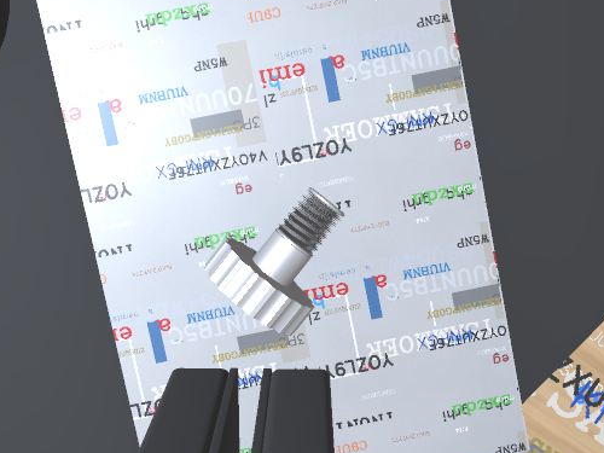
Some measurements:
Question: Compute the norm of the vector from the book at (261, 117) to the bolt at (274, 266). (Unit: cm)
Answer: approx 5.7cm

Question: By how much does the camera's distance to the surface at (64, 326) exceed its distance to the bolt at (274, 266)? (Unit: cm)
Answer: 5.1cm behind.

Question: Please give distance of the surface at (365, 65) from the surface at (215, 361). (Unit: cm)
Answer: Close to 12.3cm.

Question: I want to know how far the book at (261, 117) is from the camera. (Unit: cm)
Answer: 22.7cm from the camera.

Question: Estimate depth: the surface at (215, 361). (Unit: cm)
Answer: About 23.6cm from the camera.

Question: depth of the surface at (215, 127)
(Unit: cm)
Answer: About 22.8cm from the camera.

